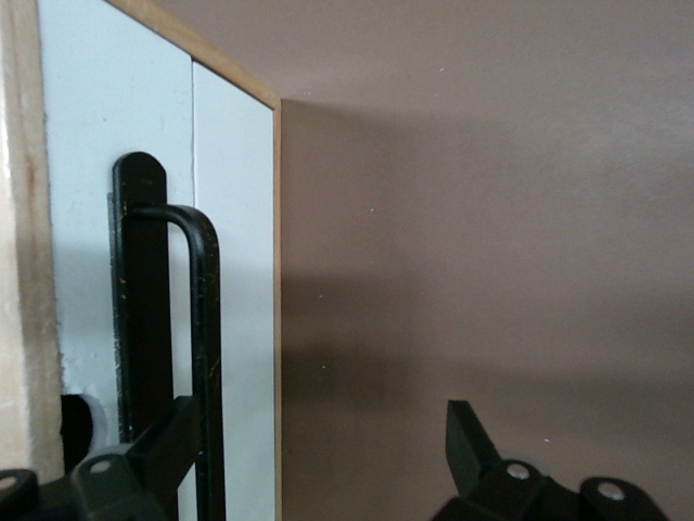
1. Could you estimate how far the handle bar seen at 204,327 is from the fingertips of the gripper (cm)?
My estimate: 6.0 centimetres.
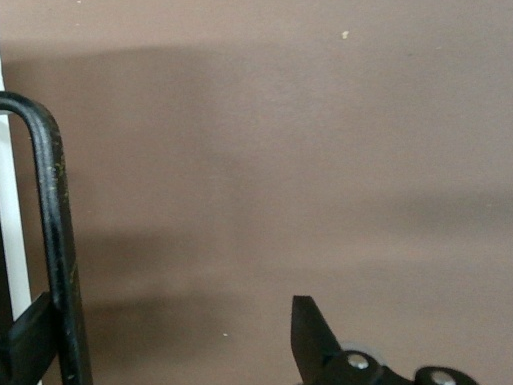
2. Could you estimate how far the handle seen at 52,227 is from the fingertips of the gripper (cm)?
My estimate: 6.7 centimetres.
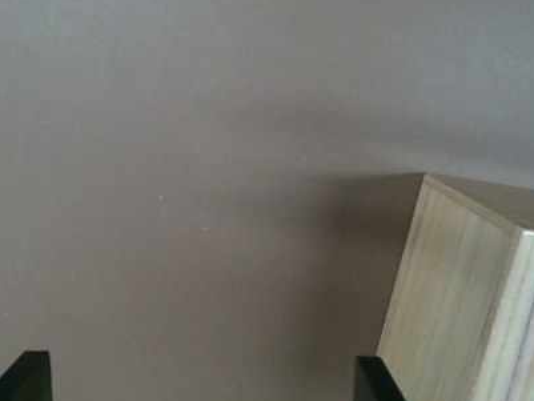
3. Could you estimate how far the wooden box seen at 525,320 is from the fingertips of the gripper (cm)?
My estimate: 38.3 centimetres.
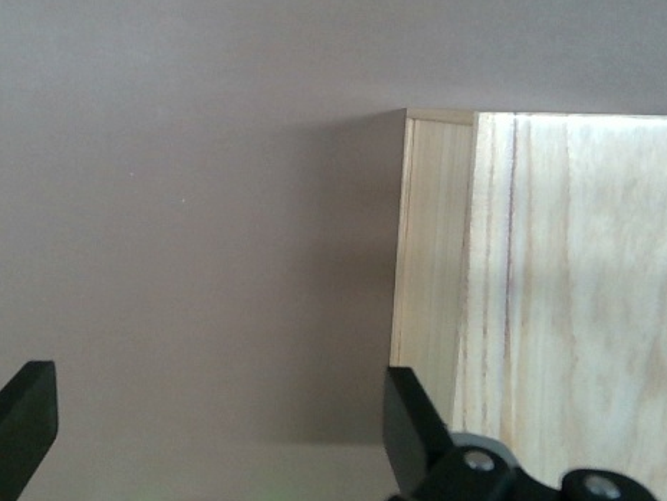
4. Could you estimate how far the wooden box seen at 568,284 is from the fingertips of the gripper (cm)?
My estimate: 37.0 centimetres.
